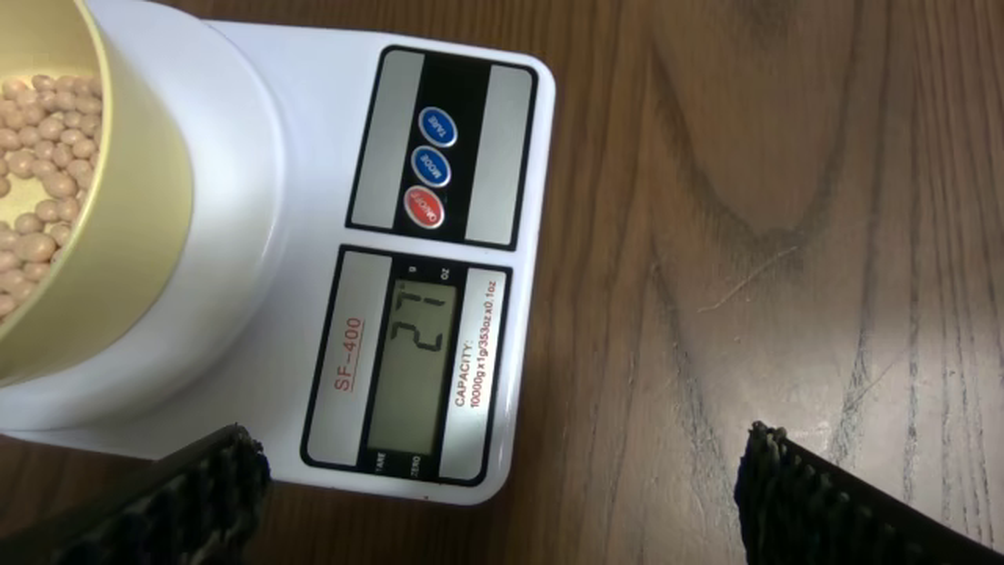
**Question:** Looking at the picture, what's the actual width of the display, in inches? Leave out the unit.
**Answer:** 0.8

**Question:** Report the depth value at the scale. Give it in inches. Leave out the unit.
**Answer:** 6.2

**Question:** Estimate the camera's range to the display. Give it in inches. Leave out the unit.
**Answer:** 6.3

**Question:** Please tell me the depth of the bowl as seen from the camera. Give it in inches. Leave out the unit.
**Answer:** 4.5

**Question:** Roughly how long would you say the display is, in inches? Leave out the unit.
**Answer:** 2.0

